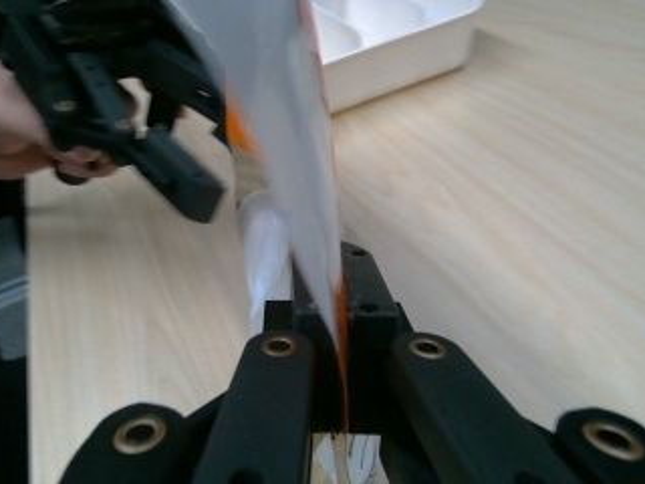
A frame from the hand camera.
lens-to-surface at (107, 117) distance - 16.5 centimeters
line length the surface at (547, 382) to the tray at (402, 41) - 26.0 centimeters
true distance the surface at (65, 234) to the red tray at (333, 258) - not in the image
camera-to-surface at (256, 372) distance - 6.5 centimeters
